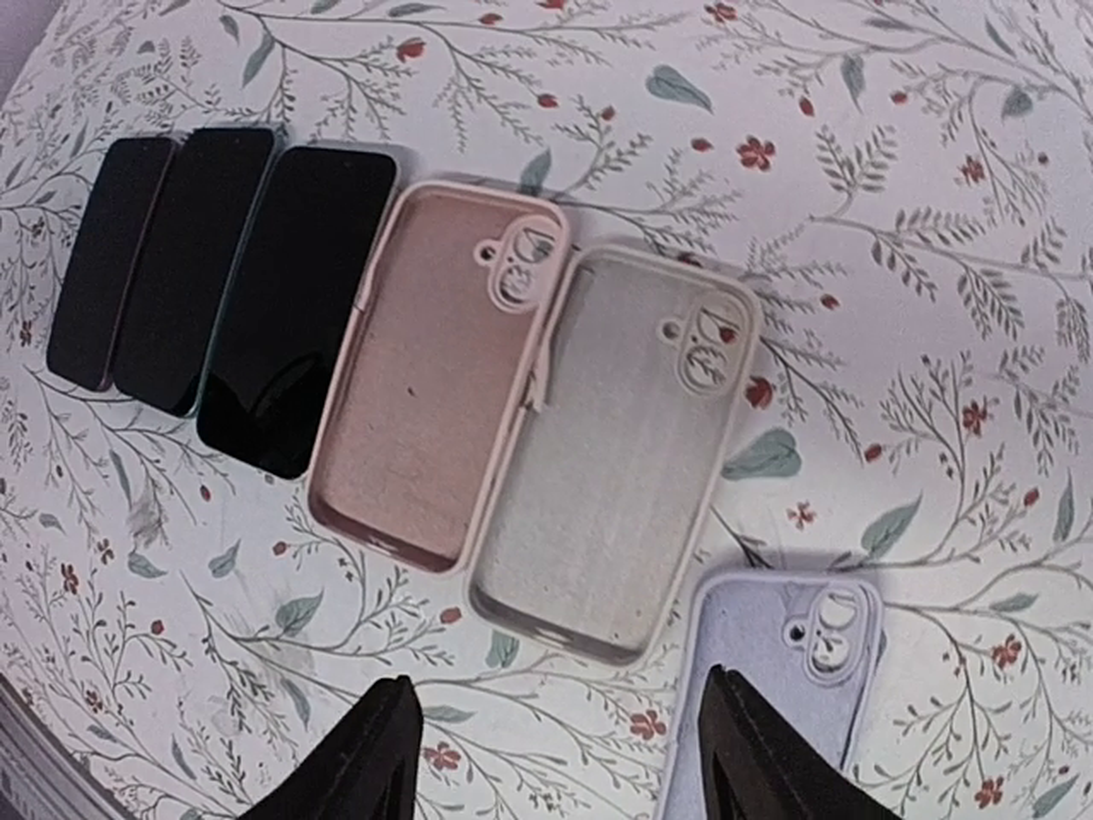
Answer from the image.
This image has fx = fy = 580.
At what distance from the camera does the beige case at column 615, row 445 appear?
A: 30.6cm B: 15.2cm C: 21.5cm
C
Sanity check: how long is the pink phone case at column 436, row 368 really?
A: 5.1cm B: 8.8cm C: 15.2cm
C
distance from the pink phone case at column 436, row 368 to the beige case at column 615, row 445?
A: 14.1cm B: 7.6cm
B
